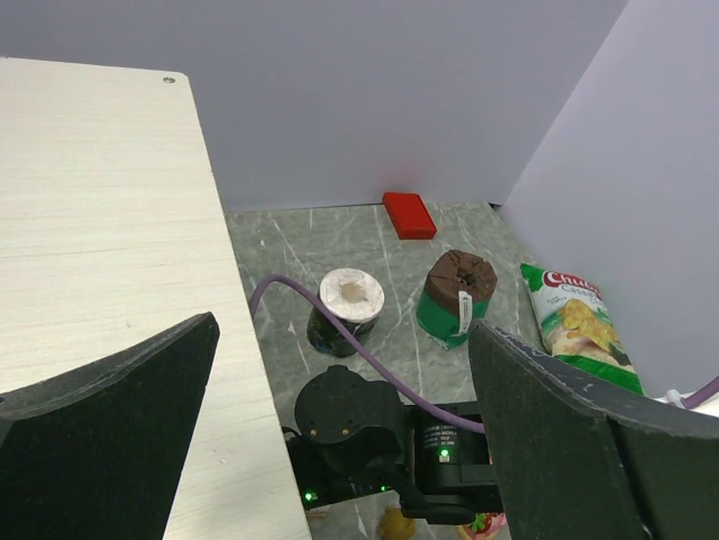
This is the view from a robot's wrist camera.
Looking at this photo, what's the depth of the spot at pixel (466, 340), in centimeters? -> 78.4 centimeters
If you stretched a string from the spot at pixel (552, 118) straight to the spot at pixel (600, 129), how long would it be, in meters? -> 0.120 meters
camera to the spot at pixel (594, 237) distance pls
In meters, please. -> 0.925 meters
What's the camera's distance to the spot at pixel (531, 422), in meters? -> 0.093 meters
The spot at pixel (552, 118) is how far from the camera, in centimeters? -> 97.3 centimeters
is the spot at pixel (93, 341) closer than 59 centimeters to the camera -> Yes
